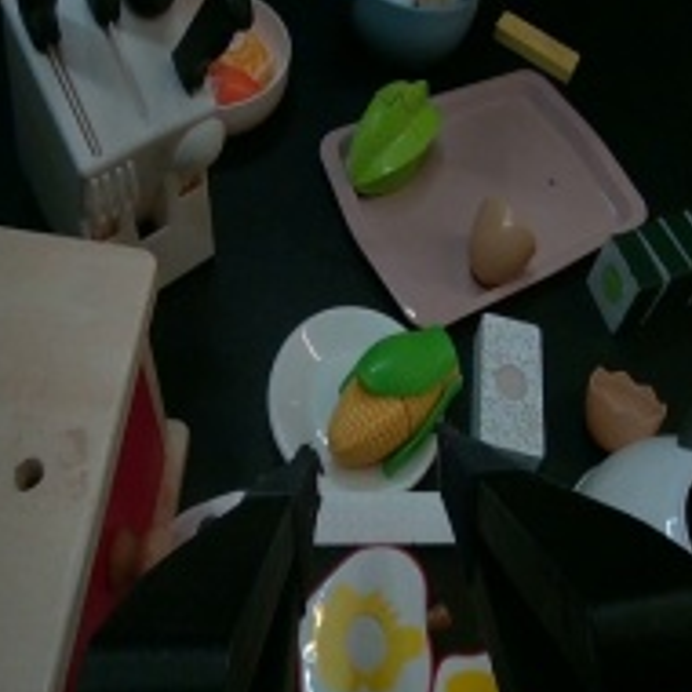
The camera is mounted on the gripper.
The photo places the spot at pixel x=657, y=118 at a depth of 51.3 cm.
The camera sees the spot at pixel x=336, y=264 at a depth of 40.0 cm.
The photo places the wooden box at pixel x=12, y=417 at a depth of 19.7 cm.
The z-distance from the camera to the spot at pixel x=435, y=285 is 39.4 cm.
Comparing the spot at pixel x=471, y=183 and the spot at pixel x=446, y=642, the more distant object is the spot at pixel x=471, y=183.
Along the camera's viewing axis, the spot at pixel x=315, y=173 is 43.8 cm out.
